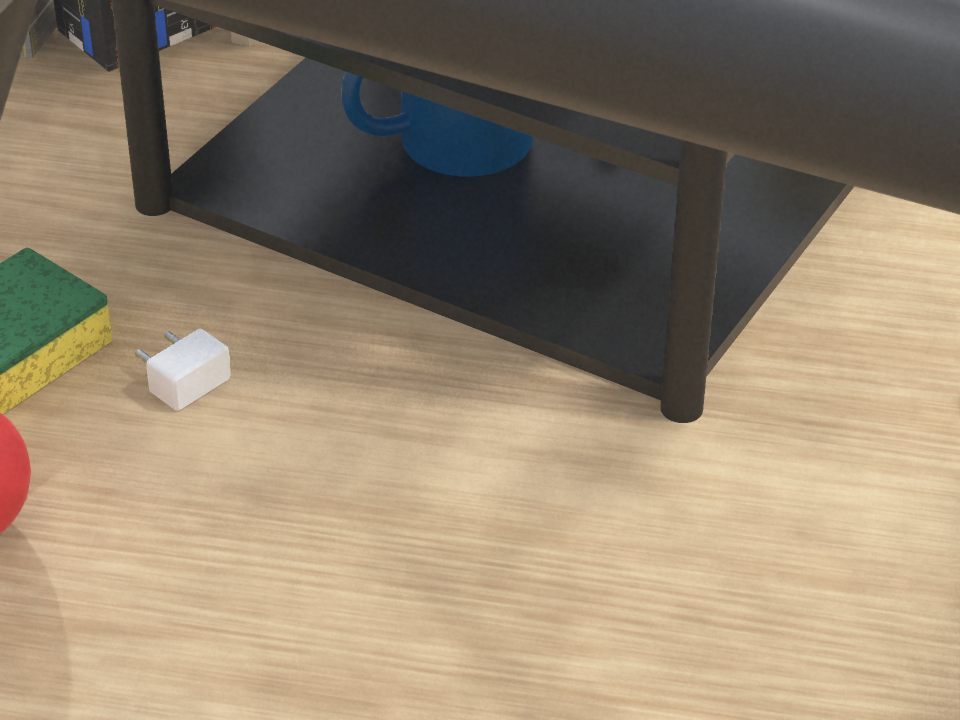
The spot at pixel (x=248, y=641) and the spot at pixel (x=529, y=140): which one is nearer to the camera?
the spot at pixel (x=248, y=641)
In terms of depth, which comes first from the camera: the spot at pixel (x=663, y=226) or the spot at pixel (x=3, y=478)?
the spot at pixel (x=3, y=478)
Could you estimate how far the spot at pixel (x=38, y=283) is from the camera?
45.7 in
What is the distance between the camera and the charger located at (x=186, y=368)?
44.4 in
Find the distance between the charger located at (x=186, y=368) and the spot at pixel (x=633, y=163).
9.5 in
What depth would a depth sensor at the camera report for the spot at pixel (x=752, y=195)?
49.4 in
